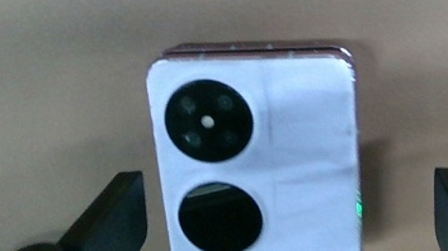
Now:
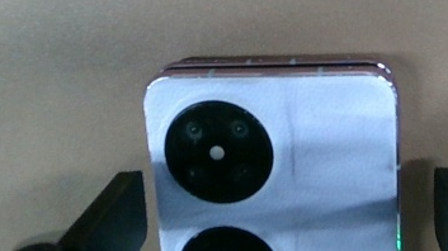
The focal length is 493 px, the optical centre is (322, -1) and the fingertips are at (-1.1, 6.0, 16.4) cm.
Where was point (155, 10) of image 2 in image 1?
[156, 2]
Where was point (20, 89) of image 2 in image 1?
[42, 71]
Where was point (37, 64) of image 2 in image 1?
[56, 50]
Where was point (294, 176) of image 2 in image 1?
[271, 140]
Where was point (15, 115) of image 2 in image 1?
[38, 93]
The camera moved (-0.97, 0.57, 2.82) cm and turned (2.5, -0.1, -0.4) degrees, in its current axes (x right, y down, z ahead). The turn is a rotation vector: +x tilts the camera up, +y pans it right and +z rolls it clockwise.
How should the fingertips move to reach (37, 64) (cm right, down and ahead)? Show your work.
Same point in image 1: (56, 50)
Lens distortion: small
Without the rotation = (56, 50) rotated by (-2.5, 0.1, 0.4) degrees = (55, 70)
Disparity in x = 55 - 37 = 18 px
Pixels from centre = 55 - 322 = -267 px
Depth = (focal length × move right - pixels from centre × move ahead) / disparity = (493 × (-0.97) - (-267) × 2.82) / 18 = (-478.21 - (-752.94)) / 18 = 274.73 / 18 = 15.3 cm
Right of the camera ≈ -9.0 cm
Down from the camera ≈ 2.0 cm
From the fingertips = (right, down, depth) - fingertips = (-9.0, 2.0, 15.3) - (-1.1, 6.0, 16.4) = (-7.9, -4.0, -1.1) cm
Between the fingers? no
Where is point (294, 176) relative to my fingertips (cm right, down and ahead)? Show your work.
Same point in image 1: (271, 140)
Lens distortion: small
Without the rotation = (271, 140) rotated by (-2.5, 0.1, 0.4) degrees = (270, 163)
Disparity in x = 270 - 294 = -24 px
Pixels from centre = 270 - 322 = -52 px
Depth = (focal length × move right - pixels from centre × move ahead) / disparity = (493 × (-0.97) - (-52) × 2.82) / (-24) = (-478.21 - (-146.64)) / (-24) = -331.57 / (-24) = 13.8 cm
Right of the camera = (x - centre x) × depth / focal length = (294 - 322) × 13.8 / 493 = -0.8 cm
Down from the camera = (y - centre y) × depth / focal length = (176 - (-1)) × 13.8 / 493 = 5.0 cm
From the fingertips = (right, down, depth) - fingertips = (-0.8, 5.0, 13.8) - (-1.1, 6.0, 16.4) = (0.3, -1.0, -2.6) cm
Between the fingers? maybe
